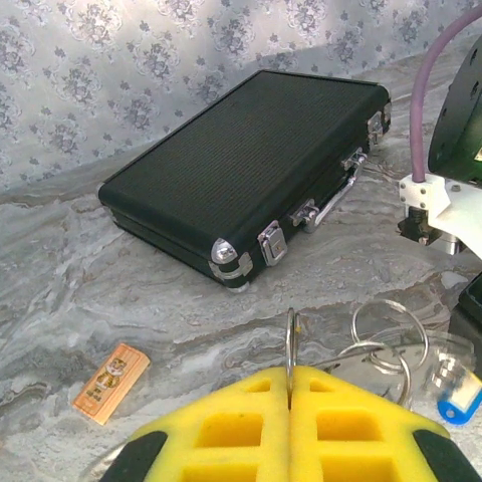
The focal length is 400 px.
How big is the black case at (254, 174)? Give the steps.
True size ≈ 30.2 cm
Opposite edges: (158, 246), (377, 85)
Size in pixels = sqrt((377 - 158)^2 + (246 - 85)^2) = 272 px
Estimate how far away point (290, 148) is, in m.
0.400
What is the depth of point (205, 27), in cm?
55.0
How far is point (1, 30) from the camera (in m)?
0.483
